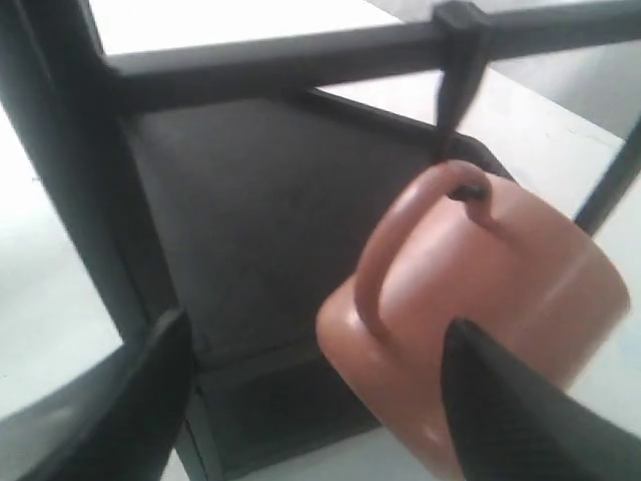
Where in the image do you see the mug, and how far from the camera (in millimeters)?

[501, 272], 166 mm

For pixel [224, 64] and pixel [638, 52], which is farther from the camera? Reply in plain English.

For pixel [224, 64] versus pixel [638, 52], the deeper object is pixel [638, 52].

